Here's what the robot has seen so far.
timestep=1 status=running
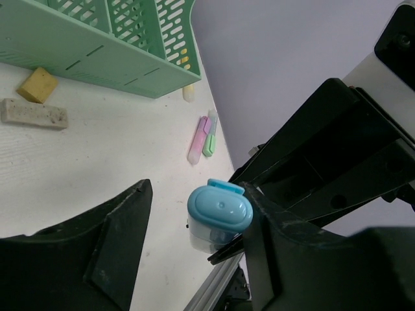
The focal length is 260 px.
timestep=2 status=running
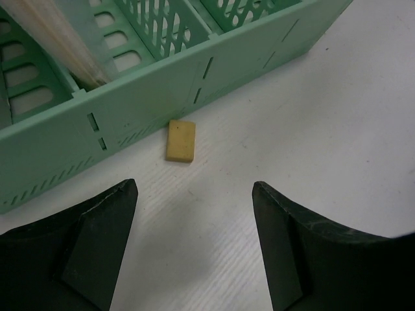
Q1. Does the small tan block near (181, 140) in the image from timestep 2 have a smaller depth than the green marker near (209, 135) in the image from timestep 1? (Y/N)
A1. Y

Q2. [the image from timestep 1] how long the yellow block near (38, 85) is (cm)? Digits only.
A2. 3.4

